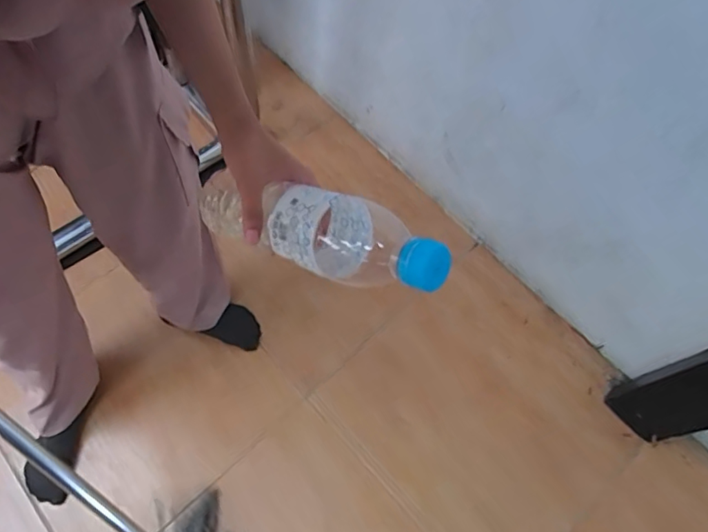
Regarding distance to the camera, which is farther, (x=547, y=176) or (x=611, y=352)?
(x=611, y=352)

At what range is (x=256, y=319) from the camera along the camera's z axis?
1.087 metres

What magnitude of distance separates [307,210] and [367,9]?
0.794m

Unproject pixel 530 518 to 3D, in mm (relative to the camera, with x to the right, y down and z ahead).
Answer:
(305, 443, 970)

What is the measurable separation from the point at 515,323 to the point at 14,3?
108.6 centimetres

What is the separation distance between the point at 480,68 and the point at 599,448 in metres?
0.738

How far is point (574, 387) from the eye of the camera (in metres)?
1.097

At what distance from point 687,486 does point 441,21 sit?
944 mm

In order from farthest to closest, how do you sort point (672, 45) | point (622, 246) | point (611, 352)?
point (611, 352) → point (622, 246) → point (672, 45)

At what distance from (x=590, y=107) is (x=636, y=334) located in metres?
0.437

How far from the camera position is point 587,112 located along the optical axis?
0.856 meters

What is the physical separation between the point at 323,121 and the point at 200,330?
2.190 feet

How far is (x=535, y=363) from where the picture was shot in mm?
1113

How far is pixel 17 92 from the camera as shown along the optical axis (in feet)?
1.179

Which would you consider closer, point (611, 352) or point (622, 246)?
point (622, 246)

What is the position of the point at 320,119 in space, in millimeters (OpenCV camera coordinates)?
(-95, -396, 1391)

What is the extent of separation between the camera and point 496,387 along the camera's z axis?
1.084 metres

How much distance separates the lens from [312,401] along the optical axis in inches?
40.99

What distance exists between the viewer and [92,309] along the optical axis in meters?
1.044

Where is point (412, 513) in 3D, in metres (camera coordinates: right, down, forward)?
(0.100, 0.440, 0.960)

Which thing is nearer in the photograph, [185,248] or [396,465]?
[185,248]

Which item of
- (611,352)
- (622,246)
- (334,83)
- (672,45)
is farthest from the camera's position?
(334,83)

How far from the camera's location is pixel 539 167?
989mm
